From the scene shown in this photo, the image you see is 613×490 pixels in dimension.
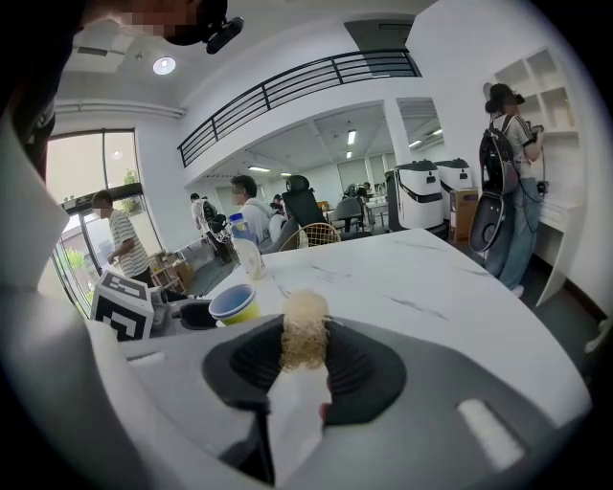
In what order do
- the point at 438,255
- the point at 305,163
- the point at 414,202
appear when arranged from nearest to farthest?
the point at 438,255, the point at 414,202, the point at 305,163

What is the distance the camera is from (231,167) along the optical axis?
3.937 meters

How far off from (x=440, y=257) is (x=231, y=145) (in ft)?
12.058

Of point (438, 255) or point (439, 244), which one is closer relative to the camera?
point (438, 255)

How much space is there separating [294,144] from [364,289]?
4.457 m

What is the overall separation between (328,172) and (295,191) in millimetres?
4884

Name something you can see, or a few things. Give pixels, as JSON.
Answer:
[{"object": "brush", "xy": [304, 331]}]

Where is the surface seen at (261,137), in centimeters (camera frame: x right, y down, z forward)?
(-90.9, -209.6, 237.5)

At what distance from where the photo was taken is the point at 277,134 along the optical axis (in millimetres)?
2797

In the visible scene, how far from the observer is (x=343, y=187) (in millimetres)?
5461

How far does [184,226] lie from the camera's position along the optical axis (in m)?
3.148

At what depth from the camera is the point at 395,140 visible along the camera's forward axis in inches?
77.05

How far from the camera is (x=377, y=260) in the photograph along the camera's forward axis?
0.339m

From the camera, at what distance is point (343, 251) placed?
1.442ft

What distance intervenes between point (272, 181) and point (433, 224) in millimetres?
5166

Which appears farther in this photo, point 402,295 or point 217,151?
point 217,151

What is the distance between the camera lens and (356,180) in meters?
5.380

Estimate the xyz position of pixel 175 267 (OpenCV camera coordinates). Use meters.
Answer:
(-2.641, 0.463, 2.289)
